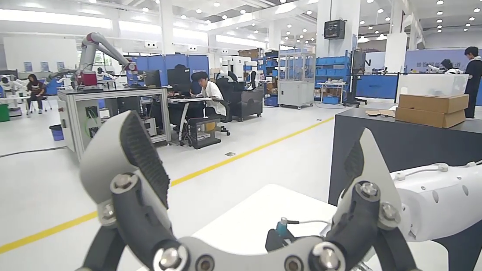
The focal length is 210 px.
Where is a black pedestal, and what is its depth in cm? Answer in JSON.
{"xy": [407, 146], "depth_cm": 95.5}
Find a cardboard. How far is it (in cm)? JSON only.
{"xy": [452, 104], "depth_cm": 86.8}
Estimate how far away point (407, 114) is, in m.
0.984
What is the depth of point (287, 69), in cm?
594.5
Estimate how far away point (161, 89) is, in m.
3.016
